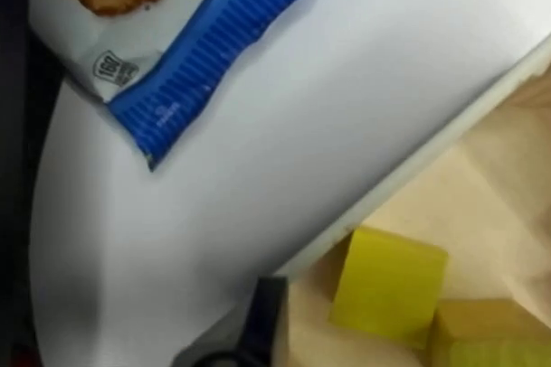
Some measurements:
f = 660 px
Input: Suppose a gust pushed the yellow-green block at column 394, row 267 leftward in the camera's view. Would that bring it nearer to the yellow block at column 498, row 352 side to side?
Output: No.
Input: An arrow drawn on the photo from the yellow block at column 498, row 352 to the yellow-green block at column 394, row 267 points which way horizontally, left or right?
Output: Left.
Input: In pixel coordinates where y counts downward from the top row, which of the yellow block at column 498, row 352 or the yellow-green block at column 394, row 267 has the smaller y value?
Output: The yellow-green block.
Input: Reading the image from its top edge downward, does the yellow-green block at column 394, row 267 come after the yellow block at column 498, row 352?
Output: No.
